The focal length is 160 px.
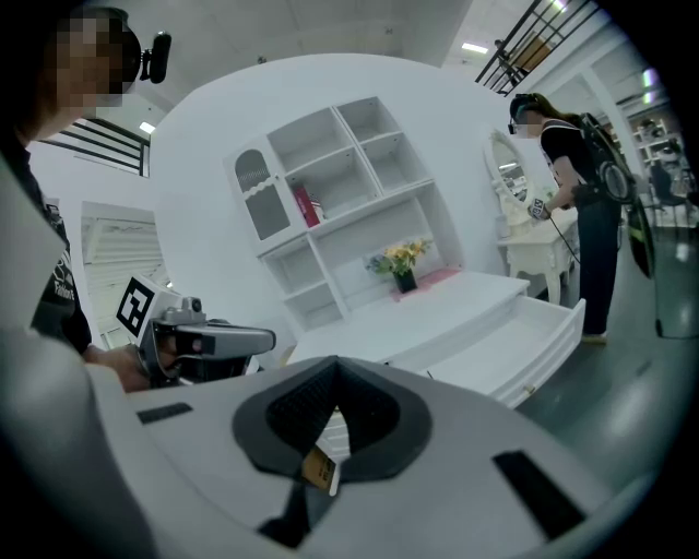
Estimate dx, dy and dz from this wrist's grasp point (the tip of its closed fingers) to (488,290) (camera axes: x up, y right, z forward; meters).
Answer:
(0.007, 0.560, 0.402)

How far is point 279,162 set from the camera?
0.750 m

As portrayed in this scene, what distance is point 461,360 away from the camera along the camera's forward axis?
1.444ft

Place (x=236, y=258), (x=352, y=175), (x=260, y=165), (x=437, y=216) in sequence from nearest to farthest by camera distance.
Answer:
(x=260, y=165) < (x=437, y=216) < (x=352, y=175) < (x=236, y=258)

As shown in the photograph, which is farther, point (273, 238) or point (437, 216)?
point (437, 216)

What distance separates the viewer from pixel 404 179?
3.104 ft

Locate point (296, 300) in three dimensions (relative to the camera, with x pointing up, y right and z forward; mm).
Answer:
(-139, -297, 1019)

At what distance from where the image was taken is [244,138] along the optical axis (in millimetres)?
908

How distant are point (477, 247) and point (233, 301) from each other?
1.833m

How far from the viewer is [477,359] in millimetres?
406

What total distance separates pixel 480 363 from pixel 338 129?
1.273 meters

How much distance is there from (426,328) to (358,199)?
0.825 metres

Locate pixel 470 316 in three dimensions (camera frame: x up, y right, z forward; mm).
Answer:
(-119, 406, 446)

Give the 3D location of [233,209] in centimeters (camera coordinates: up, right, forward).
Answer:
(49.6, -78.1, 99.4)

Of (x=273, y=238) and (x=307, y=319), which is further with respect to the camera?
(x=307, y=319)

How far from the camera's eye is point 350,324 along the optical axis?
0.820 meters

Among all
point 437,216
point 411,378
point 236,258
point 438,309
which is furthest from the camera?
point 236,258

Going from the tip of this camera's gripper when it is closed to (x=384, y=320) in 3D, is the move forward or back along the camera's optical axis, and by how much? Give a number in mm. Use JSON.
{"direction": "forward", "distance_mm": 598}

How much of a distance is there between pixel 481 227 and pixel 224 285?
1931 mm

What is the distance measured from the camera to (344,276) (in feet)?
3.439

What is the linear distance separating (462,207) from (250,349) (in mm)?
1347

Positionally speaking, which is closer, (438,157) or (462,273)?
(462,273)

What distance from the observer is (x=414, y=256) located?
73.0 cm

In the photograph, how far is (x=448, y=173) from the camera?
3.003 ft

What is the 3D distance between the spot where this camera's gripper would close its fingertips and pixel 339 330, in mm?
734

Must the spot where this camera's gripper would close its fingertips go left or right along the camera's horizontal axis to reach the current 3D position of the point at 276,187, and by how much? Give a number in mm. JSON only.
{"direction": "left", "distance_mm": 327}

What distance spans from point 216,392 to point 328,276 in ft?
2.490
